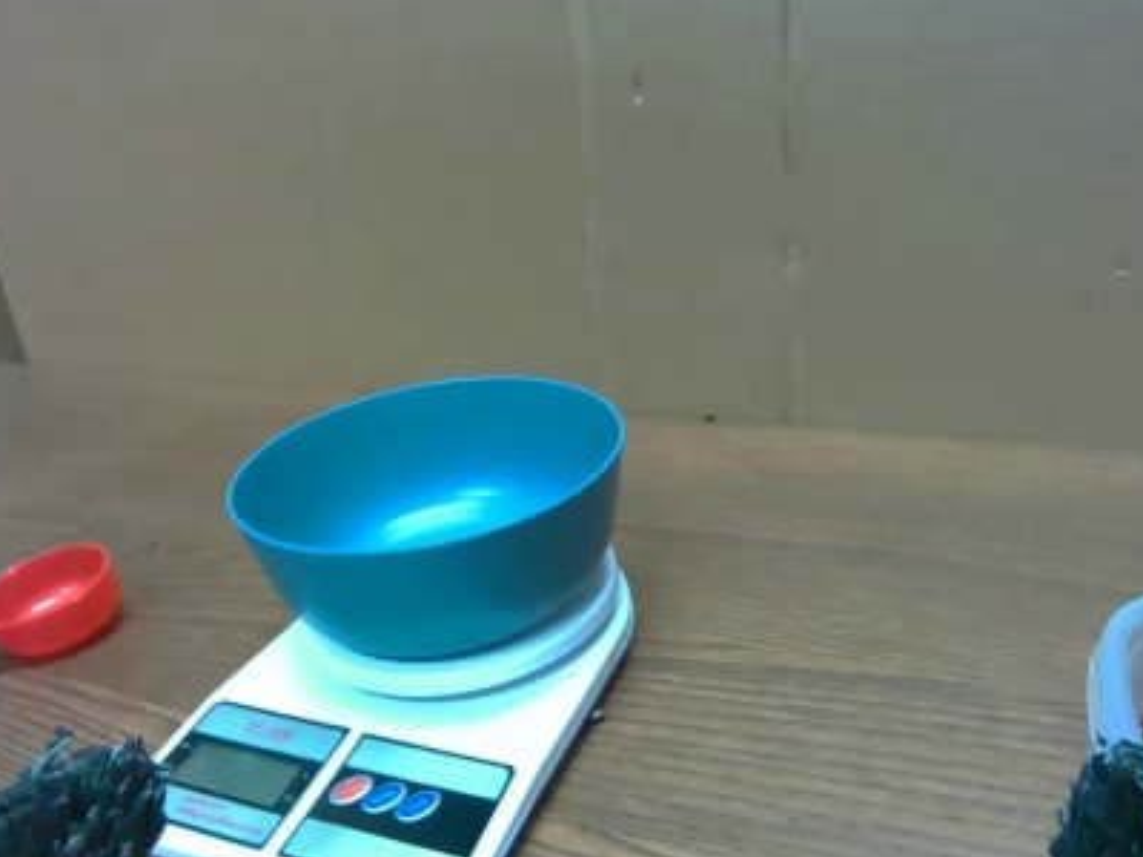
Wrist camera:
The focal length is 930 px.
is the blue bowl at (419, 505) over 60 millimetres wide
yep
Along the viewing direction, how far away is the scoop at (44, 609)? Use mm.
455 millimetres
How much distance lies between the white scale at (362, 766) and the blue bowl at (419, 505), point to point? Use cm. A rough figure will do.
15 centimetres
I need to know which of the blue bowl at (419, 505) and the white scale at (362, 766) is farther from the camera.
the blue bowl
